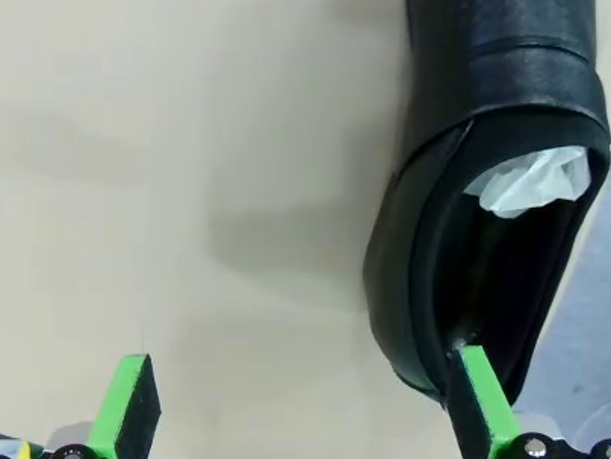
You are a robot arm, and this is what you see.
> How far does the camera sit from point column 471, row 35, in centimetres? Digits only.
17.2
> Give me the range from the camera to point column 285, row 224. (in centimetres) Digits only.
26.5
> From the camera, how far is point column 578, row 412, in centimetres? Digits only.
153.6
